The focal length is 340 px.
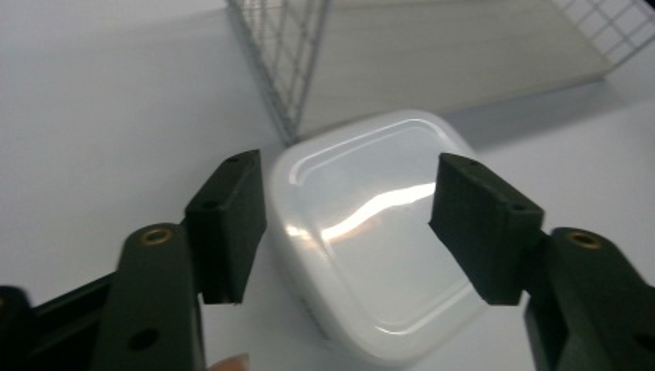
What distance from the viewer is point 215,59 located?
10.41 inches

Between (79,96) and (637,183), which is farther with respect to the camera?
(637,183)

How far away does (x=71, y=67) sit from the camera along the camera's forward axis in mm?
230

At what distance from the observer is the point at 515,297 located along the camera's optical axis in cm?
8.5

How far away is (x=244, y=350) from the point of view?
0.18 meters

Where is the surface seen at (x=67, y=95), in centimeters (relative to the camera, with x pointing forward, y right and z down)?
(22.0, -17.3, -6.0)

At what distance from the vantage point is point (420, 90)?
28.6 cm

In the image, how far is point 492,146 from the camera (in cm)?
29.6

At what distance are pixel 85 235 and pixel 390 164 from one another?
0.17 meters

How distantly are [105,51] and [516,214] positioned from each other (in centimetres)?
28.4

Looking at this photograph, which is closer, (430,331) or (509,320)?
(430,331)

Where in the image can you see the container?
(371,238)

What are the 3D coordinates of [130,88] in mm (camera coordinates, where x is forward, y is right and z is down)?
(235, -139, -68)

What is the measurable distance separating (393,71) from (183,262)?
26.4cm

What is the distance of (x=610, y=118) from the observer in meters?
0.36

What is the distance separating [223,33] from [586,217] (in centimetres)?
34.6

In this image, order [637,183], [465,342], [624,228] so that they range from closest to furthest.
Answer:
[465,342] → [624,228] → [637,183]

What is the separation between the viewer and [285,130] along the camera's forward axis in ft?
0.81
